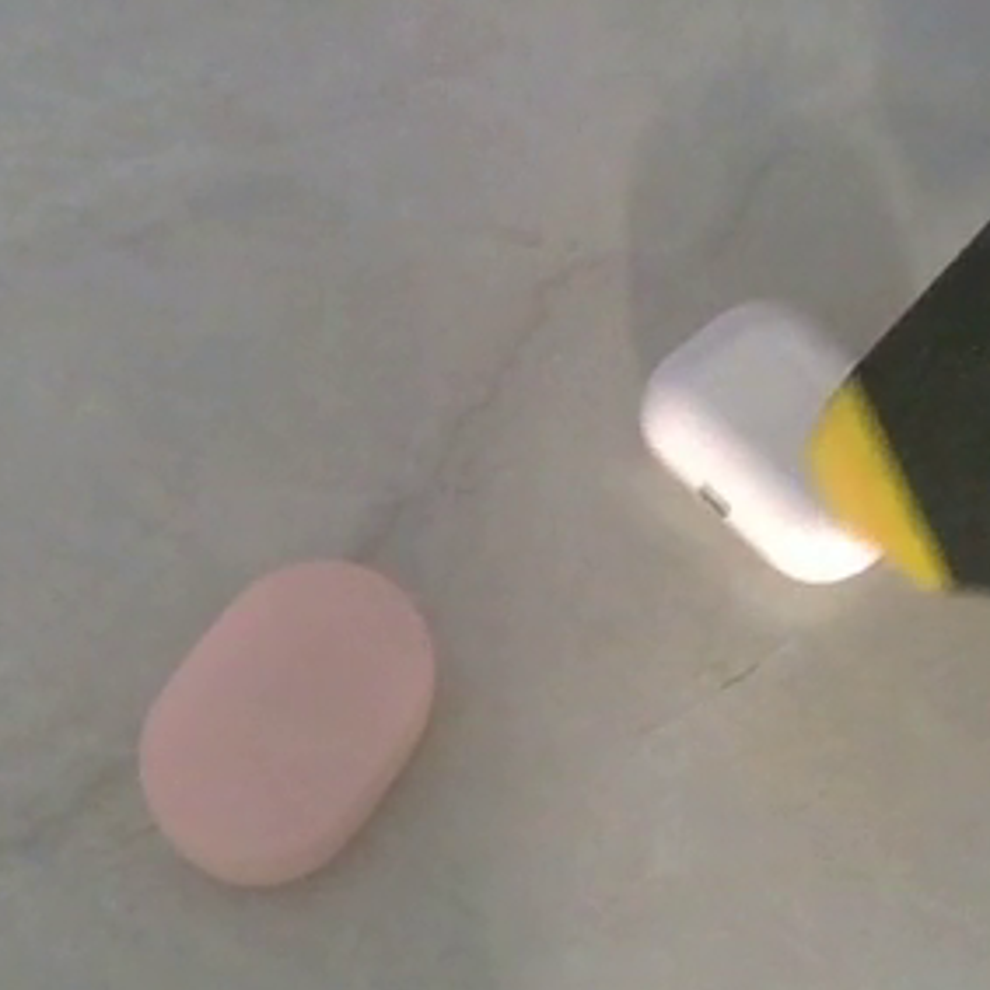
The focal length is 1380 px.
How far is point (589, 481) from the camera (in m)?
0.289
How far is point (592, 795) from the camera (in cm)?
25.7
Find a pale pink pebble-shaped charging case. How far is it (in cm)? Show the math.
Pixel: (285, 729)
Edges: (191, 857), (388, 581)
Size in pixels = sqrt((388 - 191)^2 + (857 - 581)^2) = 339 px
True size ≈ 5.9 cm
Distance = focal length * true size / size in pixels = 1380 * 5.9 / 339 = 24.0 cm
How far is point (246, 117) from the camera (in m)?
0.337
